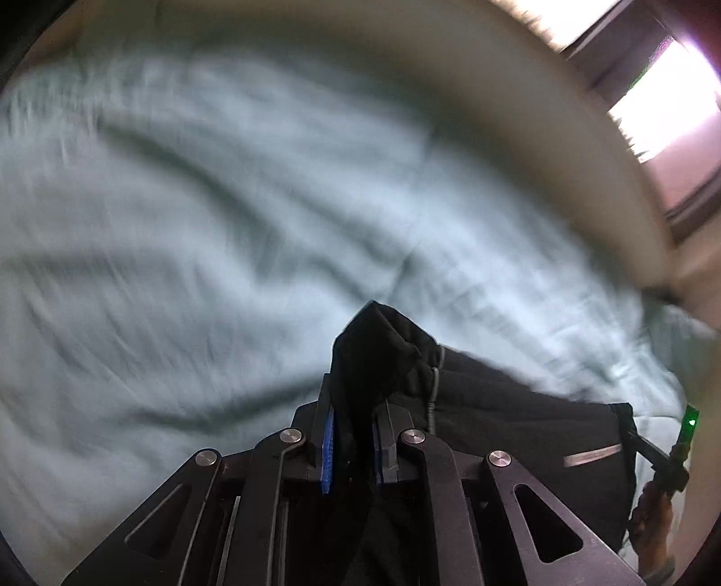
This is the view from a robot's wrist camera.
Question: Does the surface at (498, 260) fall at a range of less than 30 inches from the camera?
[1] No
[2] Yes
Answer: 2

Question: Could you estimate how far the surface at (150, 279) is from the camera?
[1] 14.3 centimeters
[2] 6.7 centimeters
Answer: 1

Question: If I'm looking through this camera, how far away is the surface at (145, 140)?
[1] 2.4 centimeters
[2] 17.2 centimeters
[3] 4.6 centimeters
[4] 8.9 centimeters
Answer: 2

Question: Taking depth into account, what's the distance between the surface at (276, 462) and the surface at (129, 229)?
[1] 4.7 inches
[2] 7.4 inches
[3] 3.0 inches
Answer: 2

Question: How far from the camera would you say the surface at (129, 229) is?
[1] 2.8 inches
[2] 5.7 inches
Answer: 2

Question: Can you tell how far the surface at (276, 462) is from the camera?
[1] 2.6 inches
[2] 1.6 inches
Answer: 1

